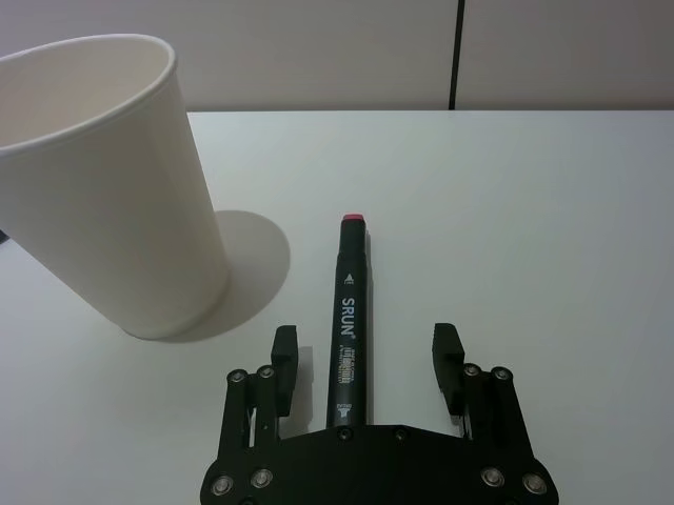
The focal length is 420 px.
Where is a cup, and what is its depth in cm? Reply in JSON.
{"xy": [106, 200], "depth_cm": 13.0}
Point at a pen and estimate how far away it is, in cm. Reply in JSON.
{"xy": [348, 386], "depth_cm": 16.1}
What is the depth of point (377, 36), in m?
0.29
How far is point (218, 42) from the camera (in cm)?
31.8
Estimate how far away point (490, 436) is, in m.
0.13
